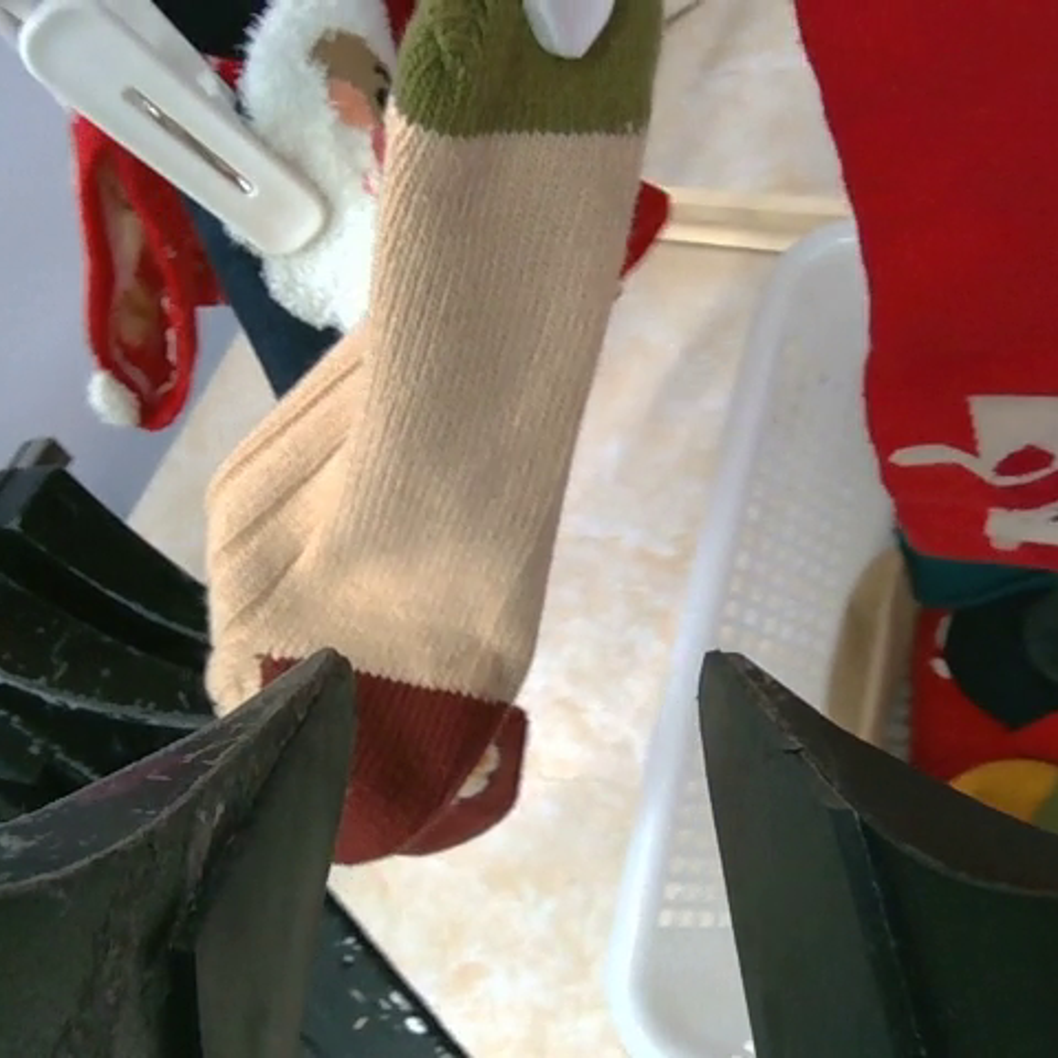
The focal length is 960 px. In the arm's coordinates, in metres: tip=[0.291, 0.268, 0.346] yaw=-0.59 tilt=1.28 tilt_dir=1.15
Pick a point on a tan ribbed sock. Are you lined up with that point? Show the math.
Tan ribbed sock: pixel (408, 585)
Going straight down, the gripper lands at: (903, 819)
Offset right in the image ≈ -0.021 m
Offset up in the image ≈ 0.016 m
Image right, in the arm's axes = (cos(yaw), sin(yaw)) = (cos(-0.59), sin(-0.59)) = (0.831, -0.556)
Image up, in the arm's axes = (-sin(yaw), cos(yaw)) = (0.556, 0.831)
Move = offset right × image right + offset up × image up = -0.021 × (0.831, -0.556) + 0.016 × (0.556, 0.831) = (-0.009, 0.025) m
Target = tip + move = (0.291, 0.268) + (-0.009, 0.025) = (0.282, 0.293) m
Length of the move = √((-0.009)² + 0.025²) = 0.027 m
Lined up (within 0.02 m)? 0.027 ≥ 0.02, so no
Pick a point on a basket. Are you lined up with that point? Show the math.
Basket: pixel (799, 523)
Going straight down, the gripper lands at: (903, 819)
Offset right in the image ≈ -0.018 m
Offset up in the image ≈ 0.123 m
Image right, in the arm's axes = (cos(yaw), sin(yaw)) = (cos(-0.59), sin(-0.59)) = (0.831, -0.556)
Image up, in the arm's axes = (-sin(yaw), cos(yaw)) = (0.556, 0.831)
Move = offset right × image right + offset up × image up = -0.018 × (0.831, -0.556) + 0.123 × (0.556, 0.831) = (0.053, 0.112) m
Target = tip + move = (0.291, 0.268) + (0.053, 0.112) = (0.344, 0.380) m
Length of the move = √(0.053² + 0.112²) = 0.124 m
Lined up (within 0.02 m)? 0.124 ≥ 0.02, so no
